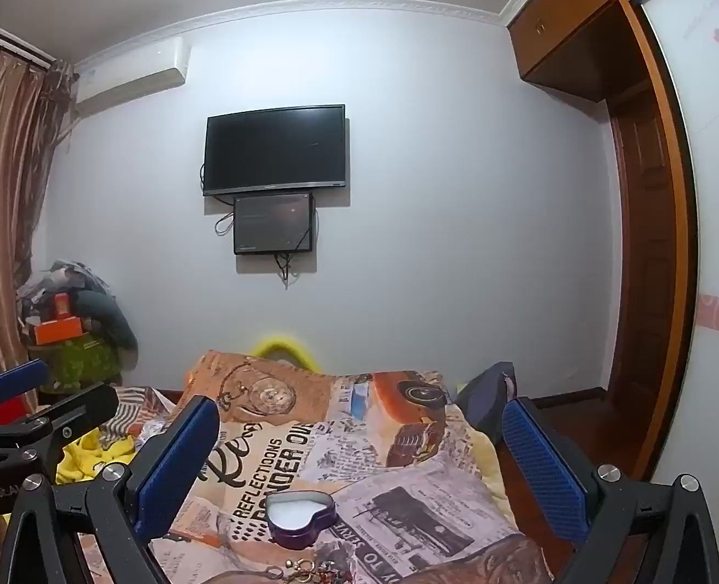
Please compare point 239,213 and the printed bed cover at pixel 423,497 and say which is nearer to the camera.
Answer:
printed bed cover at pixel 423,497
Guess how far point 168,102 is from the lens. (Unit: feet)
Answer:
5
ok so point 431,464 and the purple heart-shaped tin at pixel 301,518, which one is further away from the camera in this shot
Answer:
point 431,464
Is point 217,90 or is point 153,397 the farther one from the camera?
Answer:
point 217,90
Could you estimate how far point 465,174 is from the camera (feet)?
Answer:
5
